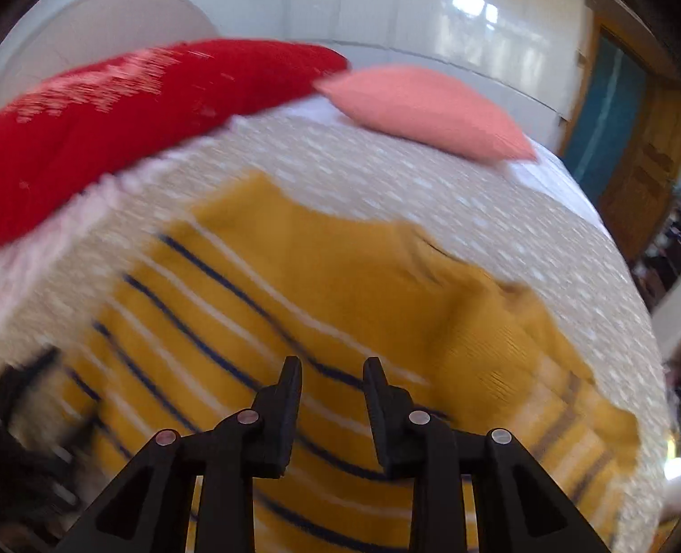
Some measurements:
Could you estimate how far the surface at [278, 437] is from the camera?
68 mm

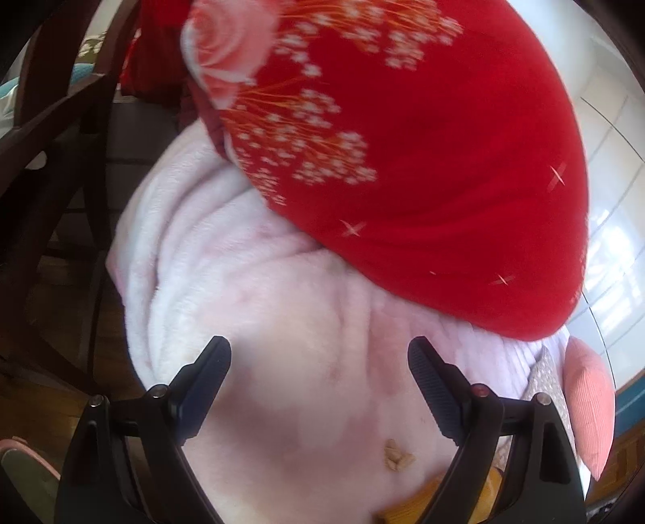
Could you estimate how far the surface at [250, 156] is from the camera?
125 mm

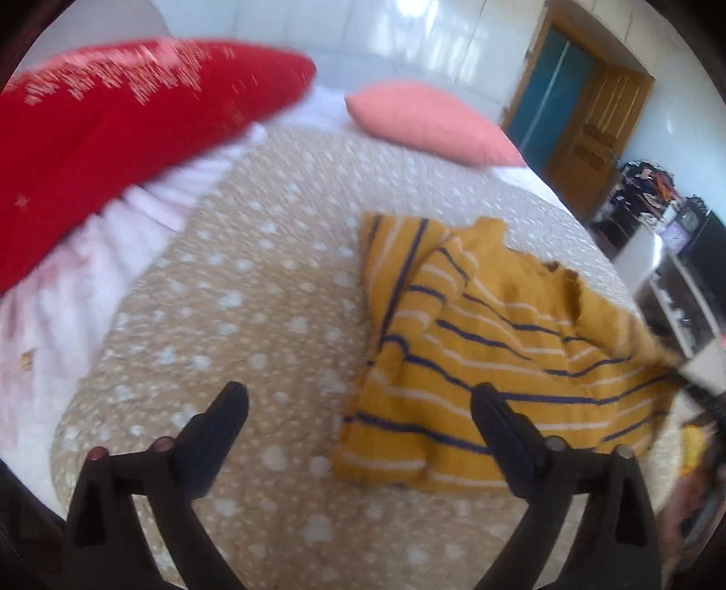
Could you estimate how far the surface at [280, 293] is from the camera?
217 mm

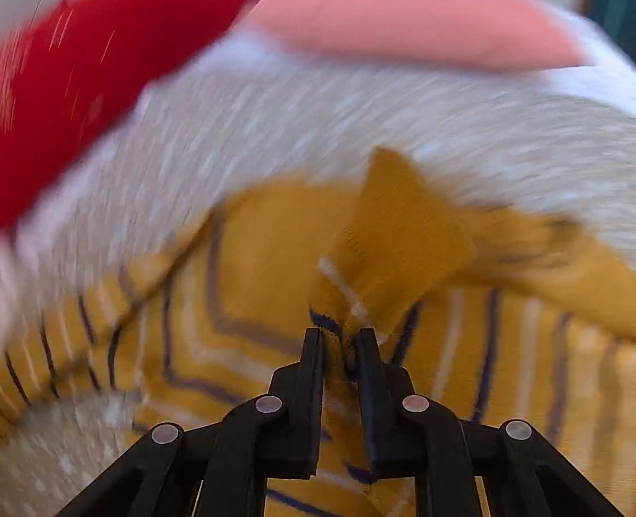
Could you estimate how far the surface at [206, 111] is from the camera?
333 mm

